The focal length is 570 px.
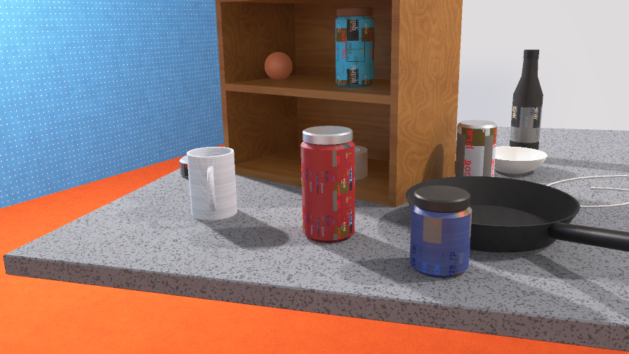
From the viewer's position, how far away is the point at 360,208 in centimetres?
92.7

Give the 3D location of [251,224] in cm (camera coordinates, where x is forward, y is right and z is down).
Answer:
(86.5, -9.6, 7.2)

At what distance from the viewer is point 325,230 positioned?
30.53 inches

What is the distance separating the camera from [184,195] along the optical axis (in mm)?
1018

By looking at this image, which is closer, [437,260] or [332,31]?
[437,260]

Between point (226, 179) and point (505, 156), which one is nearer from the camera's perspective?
point (226, 179)

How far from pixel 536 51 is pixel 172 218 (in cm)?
80.2

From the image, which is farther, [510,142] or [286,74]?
[510,142]

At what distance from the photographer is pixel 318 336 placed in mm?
1900

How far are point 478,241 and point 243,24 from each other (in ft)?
2.163

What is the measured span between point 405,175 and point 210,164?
1.043 ft

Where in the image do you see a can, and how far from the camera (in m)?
[476, 148], 0.962 m

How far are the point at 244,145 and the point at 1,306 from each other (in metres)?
1.516

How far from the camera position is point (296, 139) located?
131.8 centimetres

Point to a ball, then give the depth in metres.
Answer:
(278,66), 1.128 metres

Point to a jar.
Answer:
(328,183)

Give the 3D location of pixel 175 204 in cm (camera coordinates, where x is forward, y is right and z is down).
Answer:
(96.7, -23.6, 4.7)

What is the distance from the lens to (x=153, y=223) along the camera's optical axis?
34.51 inches

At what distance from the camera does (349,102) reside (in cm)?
120.6

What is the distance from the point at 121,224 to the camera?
0.876 meters
